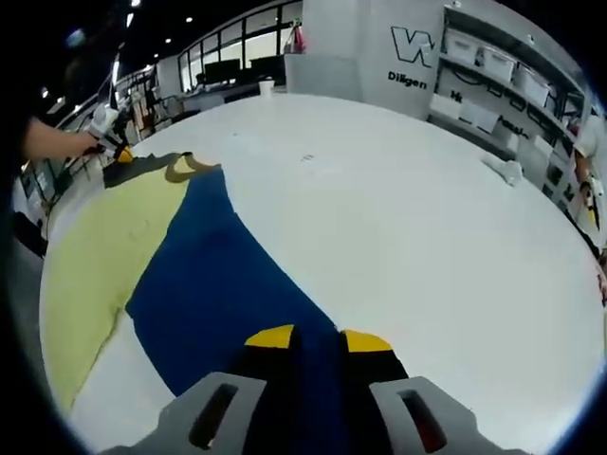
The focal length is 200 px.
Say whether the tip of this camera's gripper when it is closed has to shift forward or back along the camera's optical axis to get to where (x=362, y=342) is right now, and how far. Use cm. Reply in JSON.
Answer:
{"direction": "back", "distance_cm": 4.2}

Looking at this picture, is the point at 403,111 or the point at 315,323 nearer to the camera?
the point at 315,323

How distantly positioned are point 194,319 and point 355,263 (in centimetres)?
13.3

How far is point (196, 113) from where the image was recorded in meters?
1.88

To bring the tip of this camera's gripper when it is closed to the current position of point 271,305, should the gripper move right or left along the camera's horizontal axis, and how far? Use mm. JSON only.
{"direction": "left", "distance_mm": 41}

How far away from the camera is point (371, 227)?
0.19 meters

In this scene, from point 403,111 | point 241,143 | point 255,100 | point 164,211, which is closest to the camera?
point 164,211

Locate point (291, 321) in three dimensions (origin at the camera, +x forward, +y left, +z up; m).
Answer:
(0.124, 0.015, -0.055)

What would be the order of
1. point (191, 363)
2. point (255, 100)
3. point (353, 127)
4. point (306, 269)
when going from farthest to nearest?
point (255, 100) > point (353, 127) > point (306, 269) > point (191, 363)

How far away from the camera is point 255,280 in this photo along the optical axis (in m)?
0.14

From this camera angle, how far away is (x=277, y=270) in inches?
5.95

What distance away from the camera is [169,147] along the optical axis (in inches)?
14.28

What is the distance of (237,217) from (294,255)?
0.07 m

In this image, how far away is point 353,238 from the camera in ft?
0.59

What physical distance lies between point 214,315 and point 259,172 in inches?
7.59

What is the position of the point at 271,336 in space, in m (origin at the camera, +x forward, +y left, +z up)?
(0.089, 0.021, -0.049)

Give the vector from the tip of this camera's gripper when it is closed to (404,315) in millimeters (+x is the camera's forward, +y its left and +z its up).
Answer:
(3, -55, -2)

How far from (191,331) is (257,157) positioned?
25.8 cm

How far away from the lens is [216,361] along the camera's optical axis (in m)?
0.10

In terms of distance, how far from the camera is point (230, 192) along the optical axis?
0.22m

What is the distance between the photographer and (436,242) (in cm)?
18.0

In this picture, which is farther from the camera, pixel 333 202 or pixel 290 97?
pixel 290 97

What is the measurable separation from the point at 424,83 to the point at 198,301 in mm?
2515

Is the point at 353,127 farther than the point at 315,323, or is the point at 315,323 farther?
the point at 353,127

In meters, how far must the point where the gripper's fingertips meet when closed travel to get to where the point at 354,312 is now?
0.02

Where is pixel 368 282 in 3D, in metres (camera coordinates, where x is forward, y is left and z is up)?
(0.150, -0.042, -0.035)

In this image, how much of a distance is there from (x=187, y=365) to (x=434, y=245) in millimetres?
236
